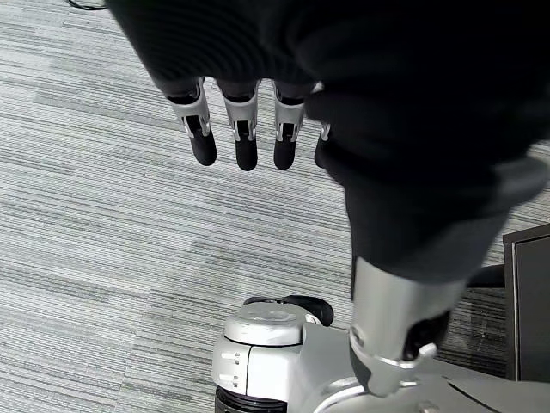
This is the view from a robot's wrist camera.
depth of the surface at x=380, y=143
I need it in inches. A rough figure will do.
Somewhere near 2 inches.

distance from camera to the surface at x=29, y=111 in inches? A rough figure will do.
The camera is 25 inches from the surface at x=29, y=111.

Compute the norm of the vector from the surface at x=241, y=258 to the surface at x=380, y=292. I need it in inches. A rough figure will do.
Just about 20 inches.

